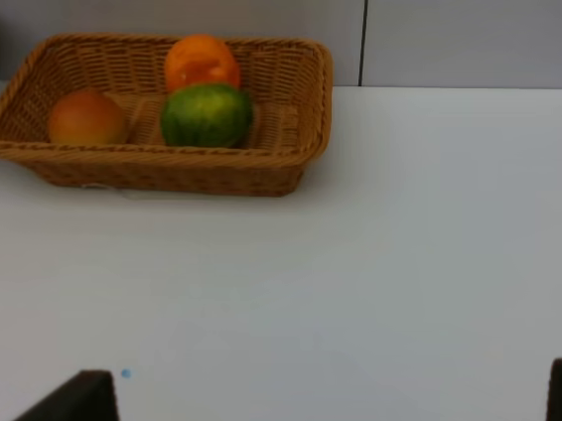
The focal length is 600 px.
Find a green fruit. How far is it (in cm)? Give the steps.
Location: (204, 114)
Endpoints: (162, 115), (252, 115)
Apparent size = 252 − 162 = 90 px
True size ≈ 8.0 cm
Depth = focal length × true size ÷ apparent size = 600 × 8.0 ÷ 90 = 53.3 cm
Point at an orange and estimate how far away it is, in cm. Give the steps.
Location: (201, 59)
Endpoints: (165, 64), (235, 60)
Apparent size = √((235 − 165)² + (64 − 60)²) = 70 px
True size ≈ 6.5 cm
Depth = focal length × true size ÷ apparent size = 600 × 6.5 ÷ 70 = 55.7 cm
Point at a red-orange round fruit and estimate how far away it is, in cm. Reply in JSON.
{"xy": [86, 118], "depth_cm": 52.7}
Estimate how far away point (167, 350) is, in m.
0.435
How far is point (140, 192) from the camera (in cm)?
54.5
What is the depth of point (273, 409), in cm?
40.3
